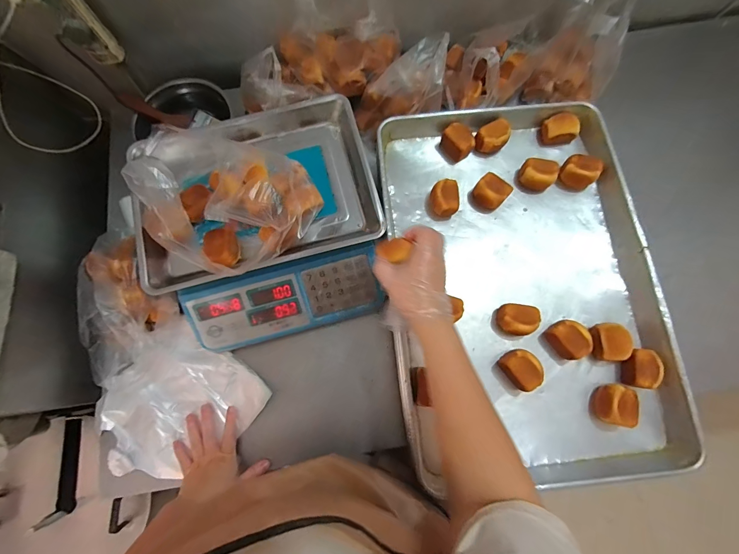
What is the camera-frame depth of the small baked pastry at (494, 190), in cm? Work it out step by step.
Opposite edges: (502, 178), (476, 208)
Actual span across the line of sight ≈ 7.0 cm
Span in the image = √((502 - 476)² + (208 - 178)²) = 40 px
Focal length ≈ 330 px
Depth = focal length × actual span / span in the image = 330 × 7.0 / 40 = 57.8 cm
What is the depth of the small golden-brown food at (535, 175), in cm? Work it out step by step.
Opposite edges: (516, 175), (558, 174)
Actual span across the line of sight ≈ 7.4 cm
Span in the image = √((558 - 516)² + (175 - 174)²) = 42 px
Depth = focal length × actual span / span in the image = 330 × 7.4 / 42 = 58.1 cm
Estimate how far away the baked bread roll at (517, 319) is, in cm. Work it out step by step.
Opposite edges: (494, 319), (541, 319)
Actual span across the line of sight ≈ 7.5 cm
Span in the image = 541 - 494 = 47 px
Depth = focal length × actual span / span in the image = 330 × 7.5 / 47 = 52.7 cm
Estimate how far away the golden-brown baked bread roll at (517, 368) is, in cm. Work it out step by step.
Opposite edges: (508, 351), (538, 387)
Actual span across the line of sight ≈ 7.2 cm
Span in the image = √((538 - 508)² + (387 - 351)²) = 47 px
Depth = focal length × actual span / span in the image = 330 × 7.2 / 47 = 50.6 cm
